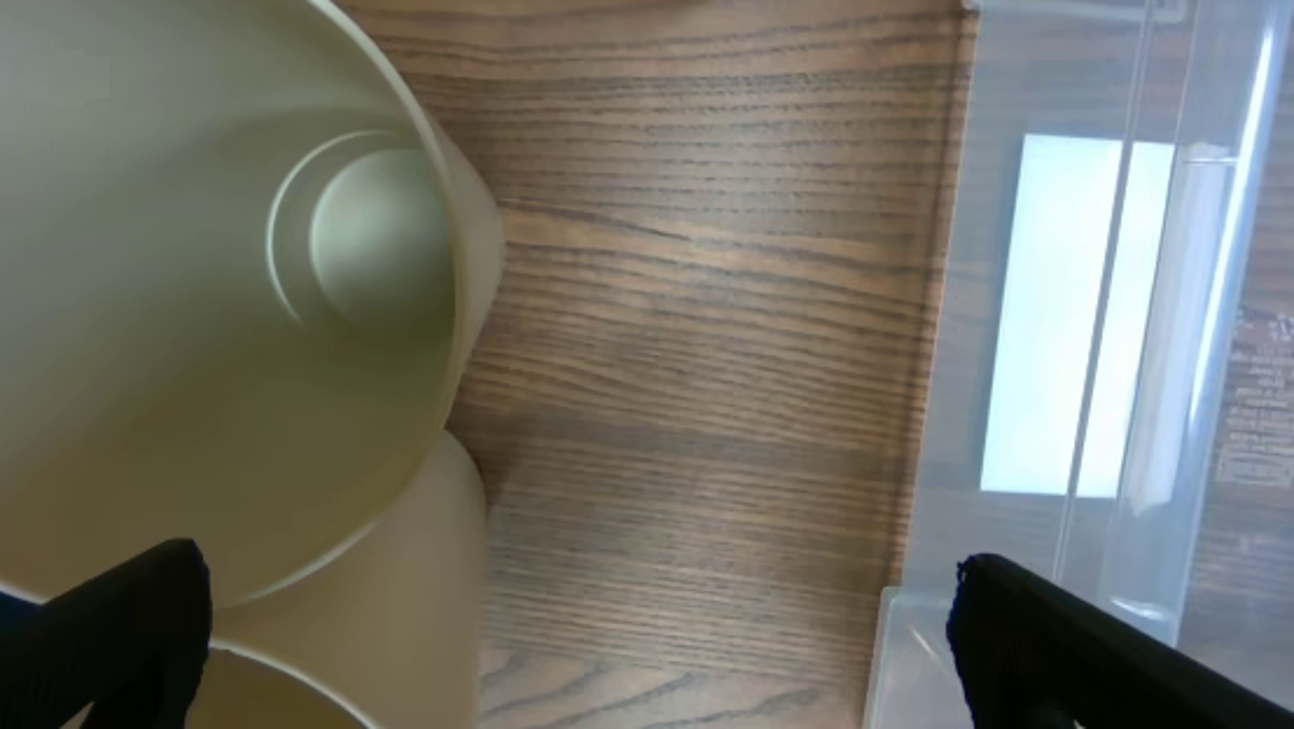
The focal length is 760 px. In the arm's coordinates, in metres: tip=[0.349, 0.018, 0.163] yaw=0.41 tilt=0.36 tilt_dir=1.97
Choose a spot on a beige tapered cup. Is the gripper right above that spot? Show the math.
Beige tapered cup: pixel (143, 239)
Where the gripper would land: (581, 360)
Offset right in the image ≈ -0.101 m
Offset up in the image ≈ 0.042 m
Image right, in the arm's axes = (cos(yaw), sin(yaw)) = (cos(0.41), sin(0.41)) = (0.917, 0.399)
Image up, in the arm's axes = (-sin(yaw), cos(yaw)) = (-0.399, 0.917)
Move = offset right · image right + offset up · image up = -0.101 · (0.917, 0.399) + 0.042 · (-0.399, 0.917) = (-0.109, -0.002) m
Goal = tip + move = (0.349, 0.018) + (-0.109, -0.002) = (0.240, 0.016) m
Length of the move = √((-0.109)² + (-0.002)²) = 0.109 m
Lined up (within 0.02 m)? 0.109 ≥ 0.02, so no
